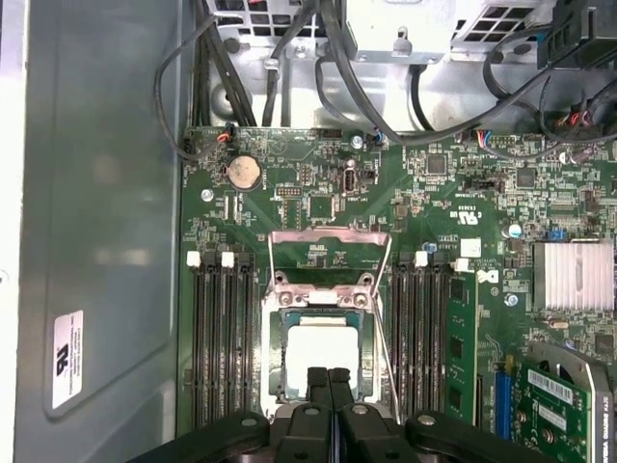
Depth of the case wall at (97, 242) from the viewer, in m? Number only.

0.145

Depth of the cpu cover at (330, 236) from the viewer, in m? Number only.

0.242

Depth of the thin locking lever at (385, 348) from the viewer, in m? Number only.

0.239

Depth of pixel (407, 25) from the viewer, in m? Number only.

0.164

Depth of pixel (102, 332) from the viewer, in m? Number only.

0.154

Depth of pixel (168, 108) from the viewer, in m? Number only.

0.222

